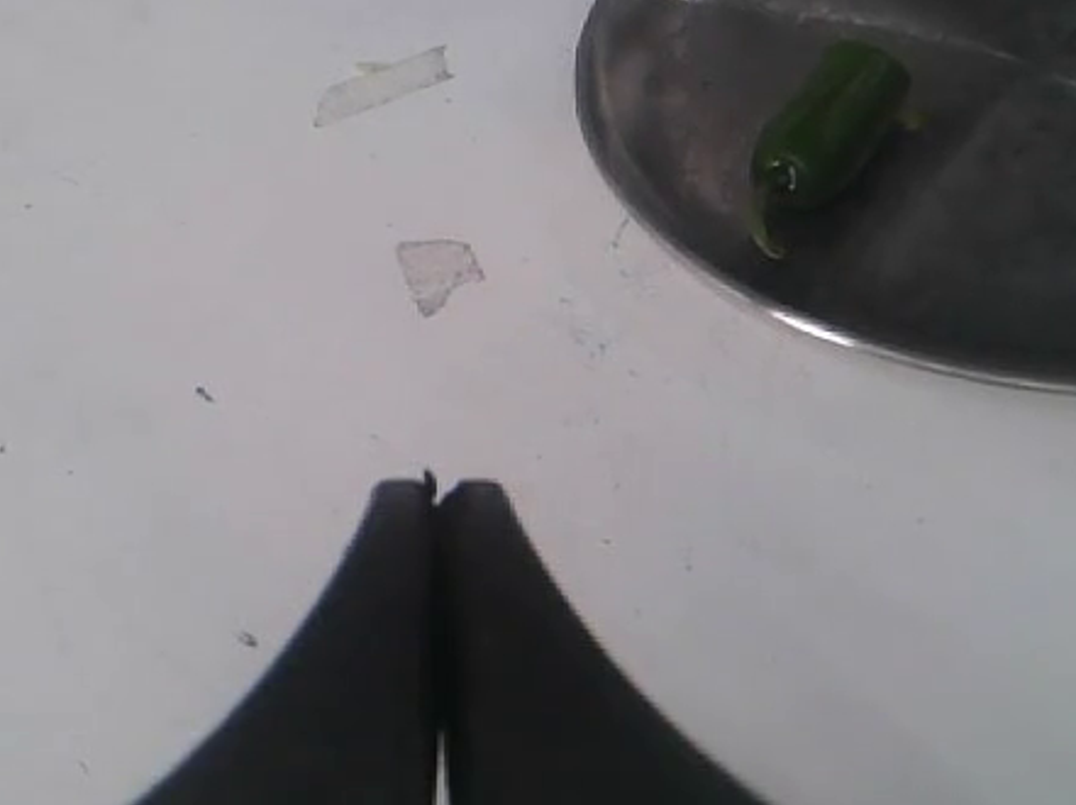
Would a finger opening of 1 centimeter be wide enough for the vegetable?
no
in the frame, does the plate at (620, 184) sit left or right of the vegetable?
left
